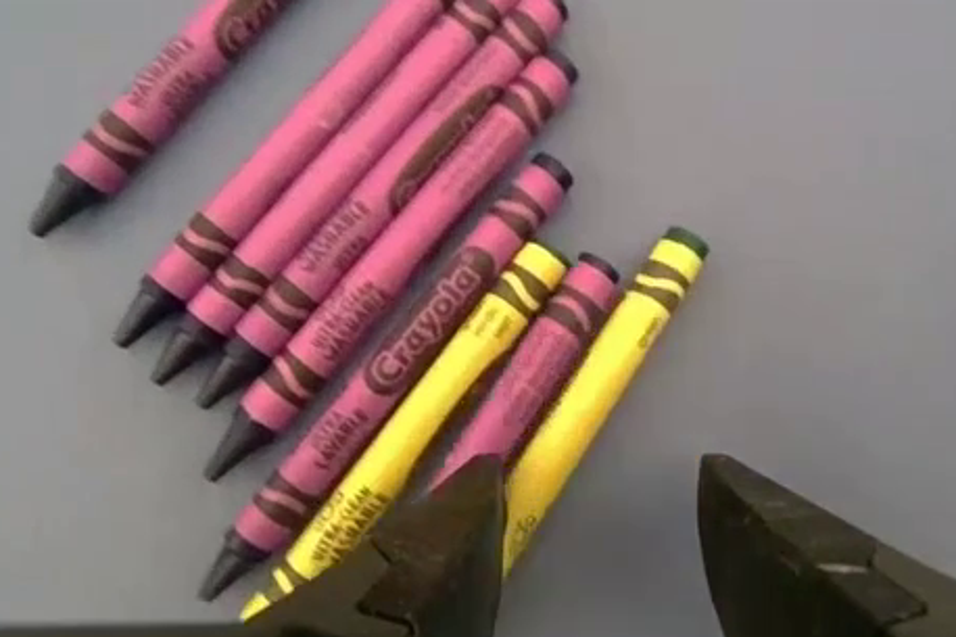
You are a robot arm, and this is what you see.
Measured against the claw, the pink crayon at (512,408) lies left.
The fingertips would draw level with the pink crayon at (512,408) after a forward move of 0.2 inches.
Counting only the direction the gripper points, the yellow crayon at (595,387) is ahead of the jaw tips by 0.3 inches.
